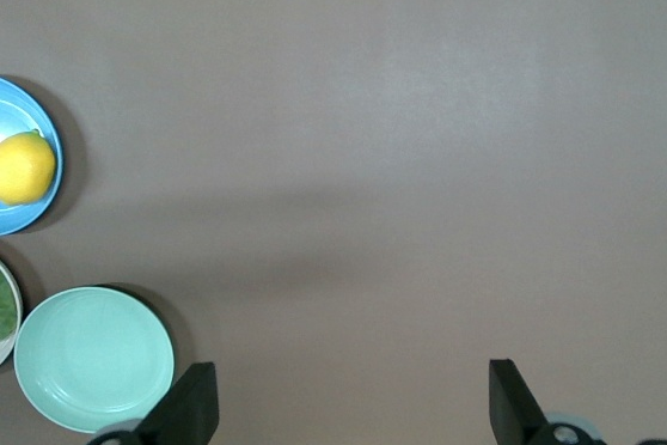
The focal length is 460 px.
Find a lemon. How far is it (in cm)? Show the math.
Pixel: (28, 159)
Endpoints: (28, 132), (28, 202)
Span in the image = 202 - 132 = 70 px
Real span ≈ 8.3 cm
Depth = focal length · real span / span in the image = 460 · 8.3 / 70 = 54.5 cm
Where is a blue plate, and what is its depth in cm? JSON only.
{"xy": [22, 115], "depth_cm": 55.1}
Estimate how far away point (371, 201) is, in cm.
59.8
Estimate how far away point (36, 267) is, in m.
0.596
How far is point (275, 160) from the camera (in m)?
0.587
